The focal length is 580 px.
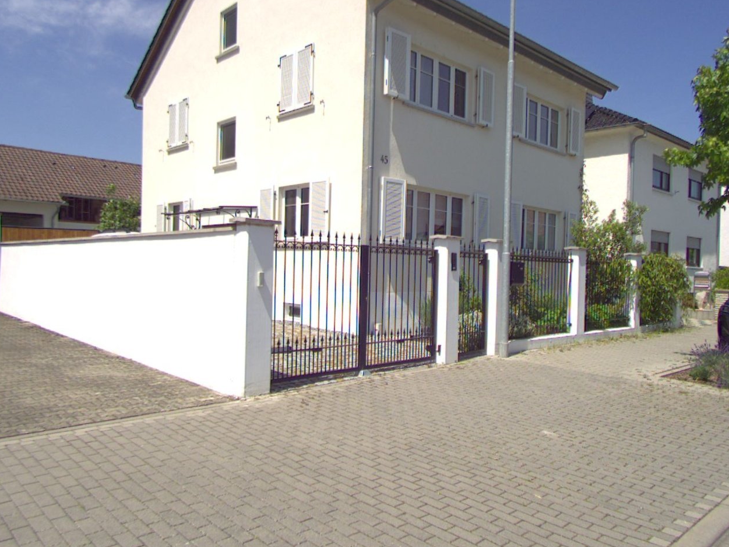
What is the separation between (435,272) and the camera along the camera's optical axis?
8.58 metres

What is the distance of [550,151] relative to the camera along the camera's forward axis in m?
16.3

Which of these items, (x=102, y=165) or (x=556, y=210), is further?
(x=102, y=165)

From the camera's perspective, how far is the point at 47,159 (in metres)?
28.4

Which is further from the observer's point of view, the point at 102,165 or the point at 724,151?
the point at 102,165

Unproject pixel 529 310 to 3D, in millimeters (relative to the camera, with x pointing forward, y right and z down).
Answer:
(12562, 3543, 759)

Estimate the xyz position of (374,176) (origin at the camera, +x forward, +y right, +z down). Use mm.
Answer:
(11523, 188, -1848)

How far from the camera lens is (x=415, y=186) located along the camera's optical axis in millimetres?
12563

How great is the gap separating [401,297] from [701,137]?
5.93m

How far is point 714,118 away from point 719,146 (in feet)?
3.13

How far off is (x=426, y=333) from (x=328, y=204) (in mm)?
4200

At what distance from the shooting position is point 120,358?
26.3 ft

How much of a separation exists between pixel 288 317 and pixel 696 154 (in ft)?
27.5

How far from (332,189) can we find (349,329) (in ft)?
9.21

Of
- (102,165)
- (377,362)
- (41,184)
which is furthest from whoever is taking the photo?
(102,165)

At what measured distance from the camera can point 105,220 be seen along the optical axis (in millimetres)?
22721

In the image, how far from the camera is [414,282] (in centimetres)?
1244

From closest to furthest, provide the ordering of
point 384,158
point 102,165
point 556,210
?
point 384,158 < point 556,210 < point 102,165

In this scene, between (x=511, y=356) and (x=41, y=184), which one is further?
(x=41, y=184)

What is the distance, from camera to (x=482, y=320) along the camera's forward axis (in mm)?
9743

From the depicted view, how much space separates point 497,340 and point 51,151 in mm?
27872

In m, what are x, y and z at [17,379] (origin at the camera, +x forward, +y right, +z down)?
(6.48, -3.99, 1.17)

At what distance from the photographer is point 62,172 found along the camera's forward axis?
27574mm
